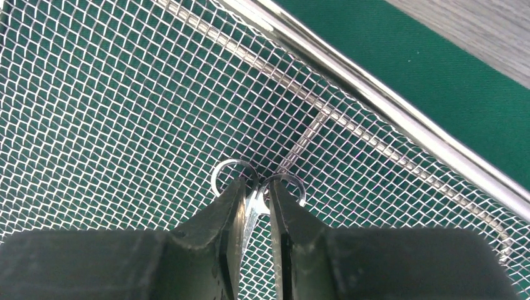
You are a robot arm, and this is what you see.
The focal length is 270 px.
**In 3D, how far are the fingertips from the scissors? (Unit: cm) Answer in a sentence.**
The distance from the fingertips to the scissors is 1.7 centimeters.

